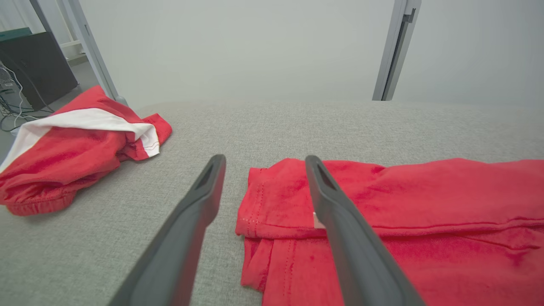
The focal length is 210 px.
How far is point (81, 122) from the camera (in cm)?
23.1
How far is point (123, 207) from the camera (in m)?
0.211
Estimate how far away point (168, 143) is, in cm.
30.3
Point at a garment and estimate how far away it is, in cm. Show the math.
Pixel: (72, 145)
Opposite edges: (55, 112), (95, 182)
Size in the image = sqrt((95 - 55)**2 + (182 - 112)**2) = 81 px
Physical size ~ 9.6 cm
Depth = focal length * physical size / size in the image = 210 * 9.6 / 81 = 24.9 cm
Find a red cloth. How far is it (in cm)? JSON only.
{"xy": [452, 211], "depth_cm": 15.3}
